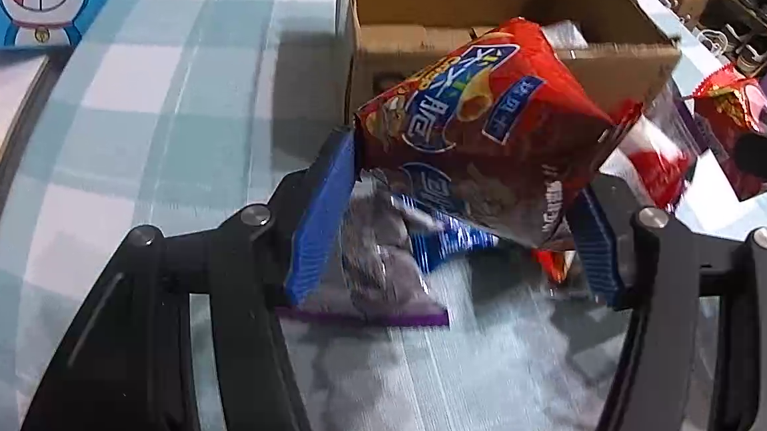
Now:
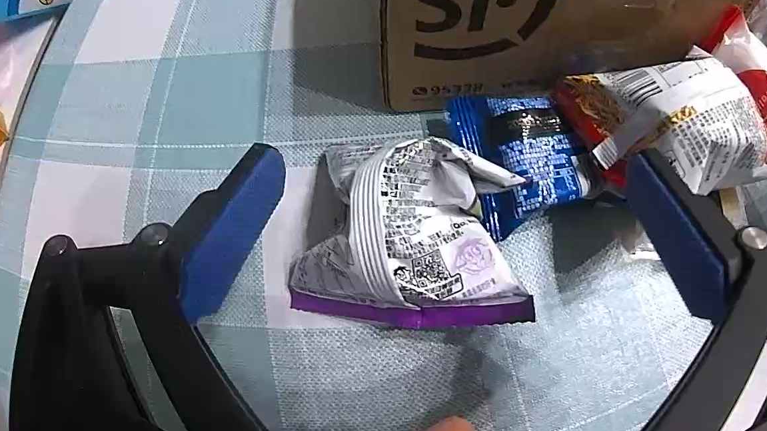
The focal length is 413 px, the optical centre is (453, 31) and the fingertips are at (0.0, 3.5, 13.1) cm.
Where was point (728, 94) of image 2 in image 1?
[619, 171]
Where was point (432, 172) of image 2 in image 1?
[376, 215]
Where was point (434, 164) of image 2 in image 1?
[378, 211]
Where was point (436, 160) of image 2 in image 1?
[380, 207]
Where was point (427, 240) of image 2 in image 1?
[370, 261]
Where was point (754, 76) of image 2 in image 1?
[644, 157]
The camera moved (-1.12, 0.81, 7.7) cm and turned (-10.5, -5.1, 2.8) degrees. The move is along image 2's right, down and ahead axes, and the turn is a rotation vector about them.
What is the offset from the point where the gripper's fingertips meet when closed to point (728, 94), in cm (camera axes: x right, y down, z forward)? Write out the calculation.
Match in image 1: (619, 171)
Lens distortion: too large to triangulate
Depth by eye ≈ 17.9 cm
Right of the camera ≈ 14.4 cm
Down from the camera ≈ 3.3 cm
Offset = (right, down, depth) - fingertips = (14.4, 3.3, 17.9) - (0.0, 3.5, 13.1) = (14.4, -0.2, 4.8) cm
Between the fingers? no
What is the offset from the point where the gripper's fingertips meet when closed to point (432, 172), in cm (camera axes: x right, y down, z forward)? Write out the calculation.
Match in image 1: (376, 215)
Lens distortion: too large to triangulate
Depth by eye ≈ 16.7 cm
Right of the camera ≈ -0.9 cm
Down from the camera ≈ 5.9 cm
Offset = (right, down, depth) - fingertips = (-0.9, 5.9, 16.7) - (0.0, 3.5, 13.1) = (-0.9, 2.4, 3.6) cm
Between the fingers? no
